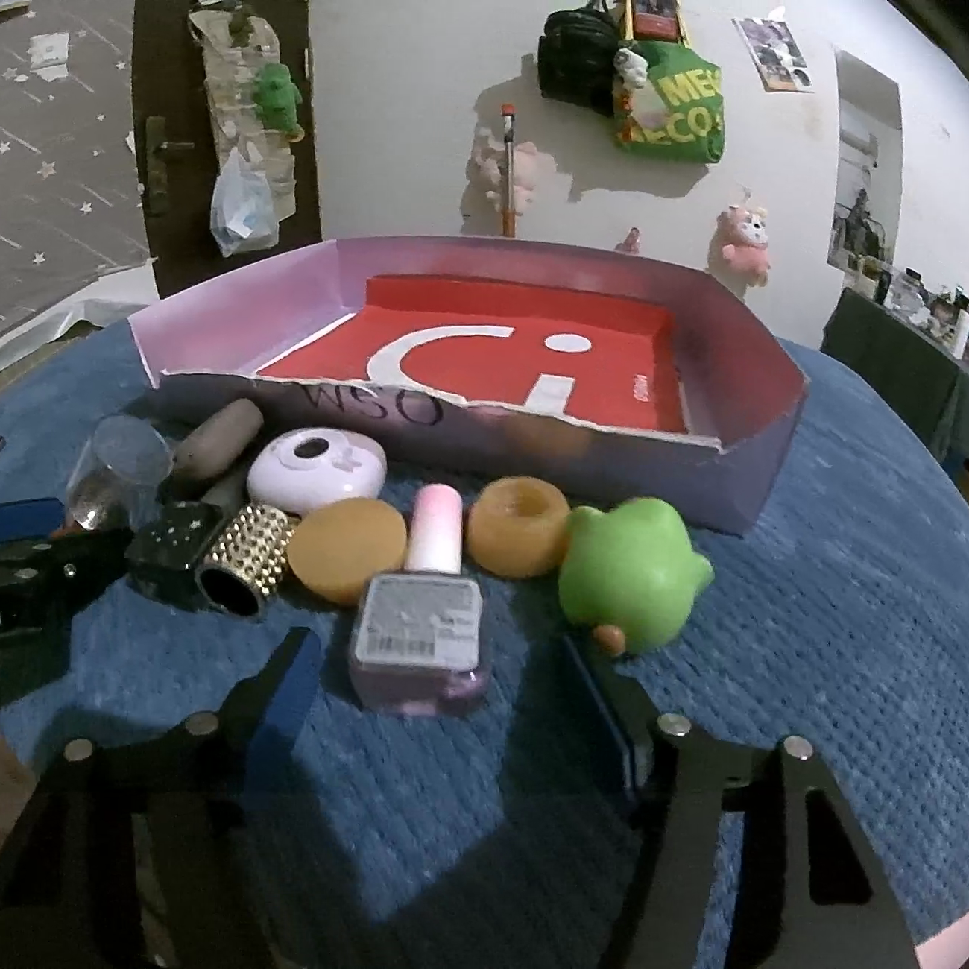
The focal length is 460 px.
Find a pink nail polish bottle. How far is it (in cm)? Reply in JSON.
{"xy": [424, 619], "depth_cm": 10.8}
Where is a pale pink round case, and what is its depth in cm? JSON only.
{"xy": [316, 470], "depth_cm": 15.5}
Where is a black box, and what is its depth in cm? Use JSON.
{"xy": [174, 552], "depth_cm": 13.0}
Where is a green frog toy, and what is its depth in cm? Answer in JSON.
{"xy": [633, 578], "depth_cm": 10.4}
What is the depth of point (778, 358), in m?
0.137
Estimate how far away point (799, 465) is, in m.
0.189
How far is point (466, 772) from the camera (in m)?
0.098
